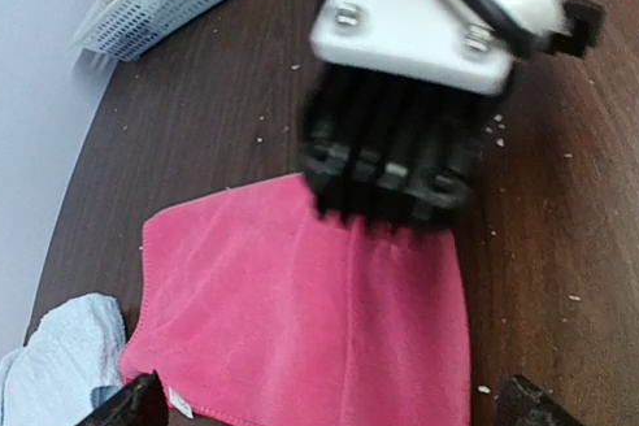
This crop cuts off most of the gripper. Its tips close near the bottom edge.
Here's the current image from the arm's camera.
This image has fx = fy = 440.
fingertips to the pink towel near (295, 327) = 11 centimeters
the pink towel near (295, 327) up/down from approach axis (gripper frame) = down by 6 centimeters
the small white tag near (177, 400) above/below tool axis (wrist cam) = down by 13 centimeters
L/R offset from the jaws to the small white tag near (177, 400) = left by 9 centimeters
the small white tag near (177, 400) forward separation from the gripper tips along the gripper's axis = 9 centimeters
